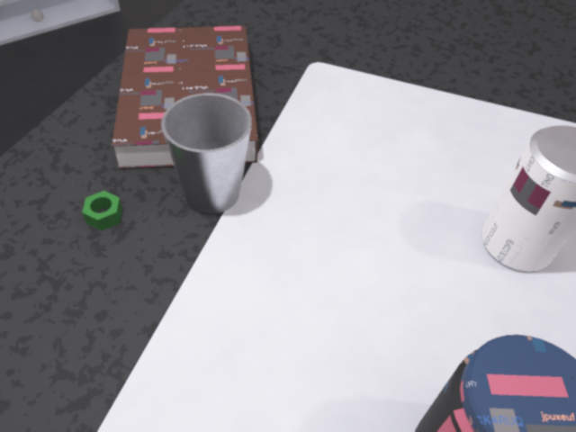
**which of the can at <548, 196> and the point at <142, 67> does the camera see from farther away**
point at <142, 67>

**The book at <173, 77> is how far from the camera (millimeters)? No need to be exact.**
614

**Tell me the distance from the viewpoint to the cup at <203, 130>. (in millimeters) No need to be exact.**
524

